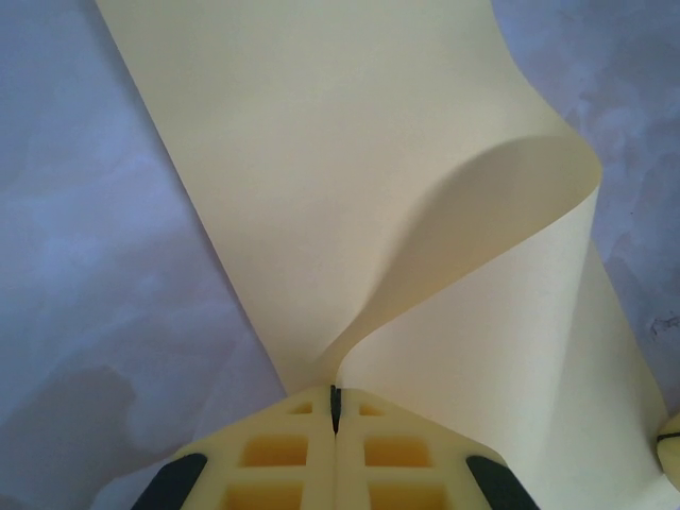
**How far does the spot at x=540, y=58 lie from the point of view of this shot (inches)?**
Relative to the camera, the spot at x=540, y=58 sits at a depth of 4.8 in.

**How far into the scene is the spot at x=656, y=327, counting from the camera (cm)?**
In camera coordinates, the spot at x=656, y=327 has a depth of 12.8 cm.

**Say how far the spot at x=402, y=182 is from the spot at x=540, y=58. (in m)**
The spot at x=402, y=182 and the spot at x=540, y=58 are 0.061 m apart.

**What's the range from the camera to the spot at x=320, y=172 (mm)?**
The spot at x=320, y=172 lies at roughly 101 mm from the camera.

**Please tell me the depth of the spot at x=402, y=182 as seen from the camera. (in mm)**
Looking through the camera, the spot at x=402, y=182 is about 107 mm away.

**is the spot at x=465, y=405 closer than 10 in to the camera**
yes

